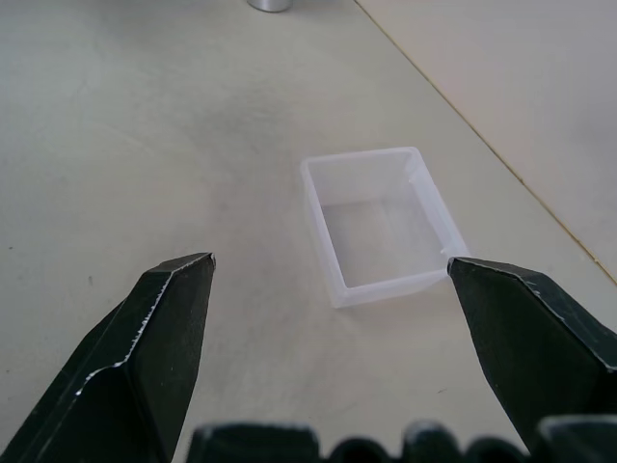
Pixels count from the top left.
depth of pixel x=538, y=357 = 0.068 m
pixel x=305, y=319 z distance from camera = 0.222 m
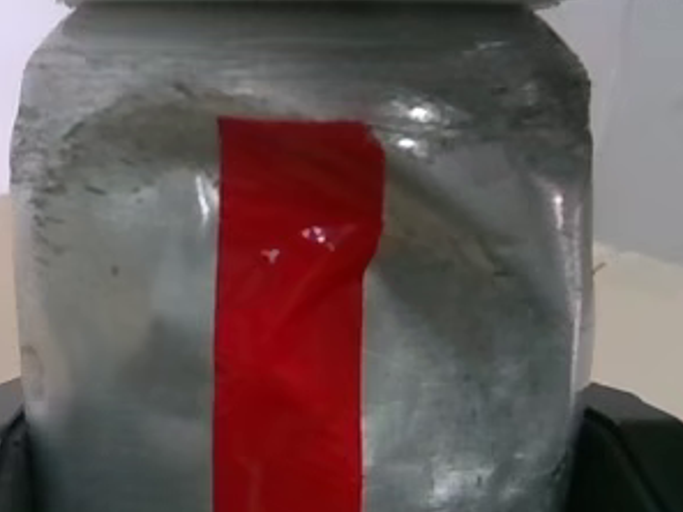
depth of pixel x=192, y=300 = 0.065 m
pixel x=543, y=434 z distance from camera = 0.075 m
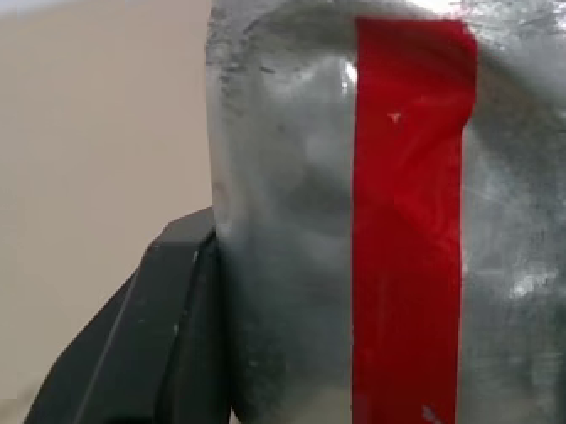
depth of pixel x=66, y=360 = 0.067 m
pixel x=351, y=137 z distance from camera = 0.065 m
